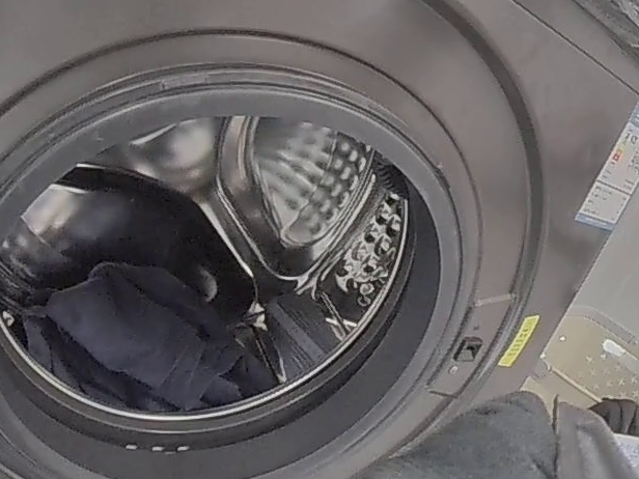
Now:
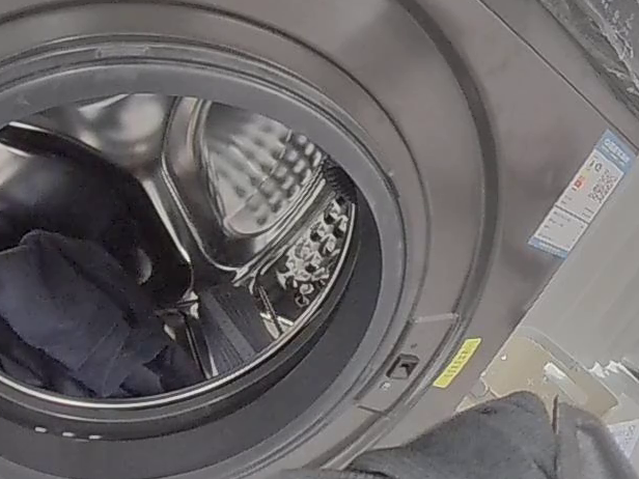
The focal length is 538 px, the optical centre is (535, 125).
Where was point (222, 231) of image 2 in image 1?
[280, 243]
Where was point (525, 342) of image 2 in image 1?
[580, 321]
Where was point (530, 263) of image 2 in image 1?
[576, 245]
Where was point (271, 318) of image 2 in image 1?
[335, 321]
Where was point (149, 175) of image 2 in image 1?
[206, 198]
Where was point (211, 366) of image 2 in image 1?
[283, 371]
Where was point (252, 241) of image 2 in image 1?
[309, 249]
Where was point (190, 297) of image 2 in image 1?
[256, 309]
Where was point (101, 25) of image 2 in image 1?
[160, 60]
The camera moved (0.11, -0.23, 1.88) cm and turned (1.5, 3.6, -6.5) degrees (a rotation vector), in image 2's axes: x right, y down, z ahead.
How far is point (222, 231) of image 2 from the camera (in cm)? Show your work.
Match in image 1: (280, 243)
Lens distortion: too large to triangulate
Estimated depth: about 56.0 cm
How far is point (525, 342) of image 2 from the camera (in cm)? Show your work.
Match in image 1: (580, 321)
Lens distortion: too large to triangulate
Estimated depth: about 107.9 cm
